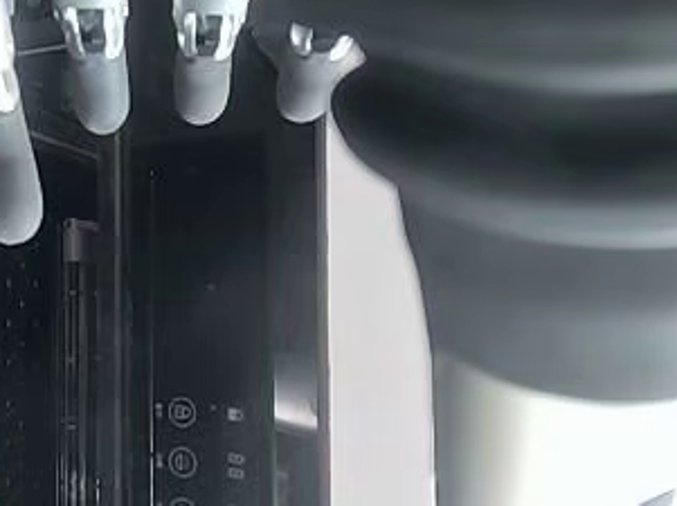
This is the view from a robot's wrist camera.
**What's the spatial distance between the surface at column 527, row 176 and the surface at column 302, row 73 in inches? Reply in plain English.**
A straight line from the surface at column 527, row 176 to the surface at column 302, row 73 would be 3.6 in long.

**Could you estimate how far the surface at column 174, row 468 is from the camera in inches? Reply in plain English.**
The z-distance from the camera to the surface at column 174, row 468 is 13.5 in.

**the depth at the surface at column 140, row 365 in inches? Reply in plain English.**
Measured from the camera, the surface at column 140, row 365 is 13.6 in away.

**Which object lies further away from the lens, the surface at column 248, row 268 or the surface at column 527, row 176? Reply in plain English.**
Of the surface at column 248, row 268 and the surface at column 527, row 176, the more distant from the viewpoint is the surface at column 248, row 268.

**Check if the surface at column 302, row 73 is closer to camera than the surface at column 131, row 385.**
Yes

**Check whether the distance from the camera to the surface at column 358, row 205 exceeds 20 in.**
No

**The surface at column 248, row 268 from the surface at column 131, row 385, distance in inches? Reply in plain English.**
The surface at column 131, row 385 lies at a distance from the surface at column 248, row 268 of about 3.4 in.

